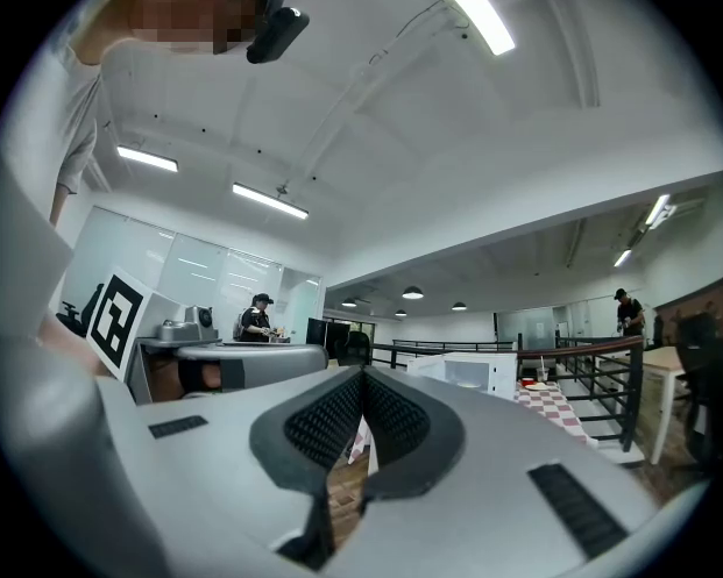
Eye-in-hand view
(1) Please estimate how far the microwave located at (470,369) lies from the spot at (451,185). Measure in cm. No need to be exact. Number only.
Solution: 224
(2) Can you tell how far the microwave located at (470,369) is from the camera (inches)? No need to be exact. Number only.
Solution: 41
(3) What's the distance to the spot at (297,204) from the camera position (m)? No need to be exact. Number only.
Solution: 3.50
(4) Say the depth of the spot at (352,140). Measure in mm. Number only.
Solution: 2146
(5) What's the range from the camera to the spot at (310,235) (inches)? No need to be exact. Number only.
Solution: 156
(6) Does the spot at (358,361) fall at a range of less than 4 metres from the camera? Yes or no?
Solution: yes
